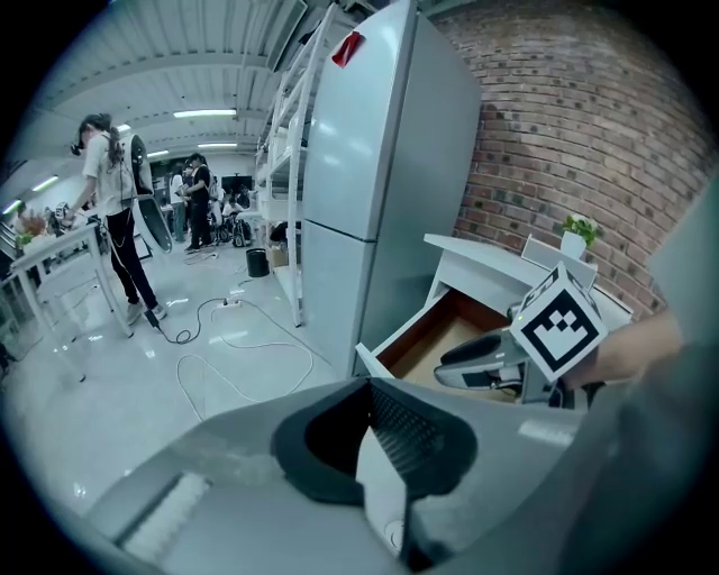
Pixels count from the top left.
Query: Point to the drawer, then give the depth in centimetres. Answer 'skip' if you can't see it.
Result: (433,344), 41.7 centimeters
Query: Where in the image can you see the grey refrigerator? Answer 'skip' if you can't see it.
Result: (370,190)
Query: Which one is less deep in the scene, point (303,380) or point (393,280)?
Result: point (393,280)
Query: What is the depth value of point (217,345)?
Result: 78.2 centimeters
